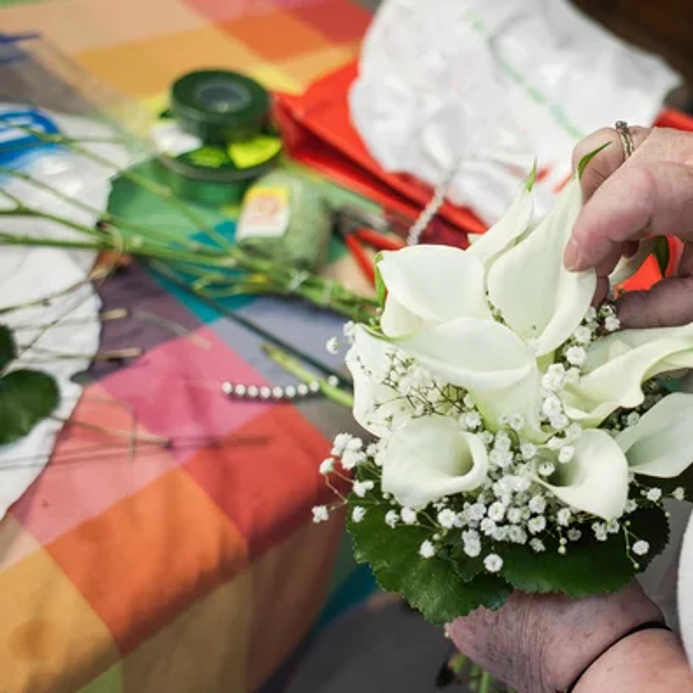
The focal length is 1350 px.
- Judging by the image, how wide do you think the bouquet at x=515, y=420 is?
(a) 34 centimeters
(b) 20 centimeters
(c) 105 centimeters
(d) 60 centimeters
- (b)
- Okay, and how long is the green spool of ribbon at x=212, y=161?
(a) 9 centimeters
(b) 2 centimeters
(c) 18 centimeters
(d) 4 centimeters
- (a)
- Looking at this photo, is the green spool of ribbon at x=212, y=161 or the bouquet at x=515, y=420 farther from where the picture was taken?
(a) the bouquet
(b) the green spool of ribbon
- (b)
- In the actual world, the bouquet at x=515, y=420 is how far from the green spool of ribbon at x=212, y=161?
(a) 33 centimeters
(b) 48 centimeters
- (b)
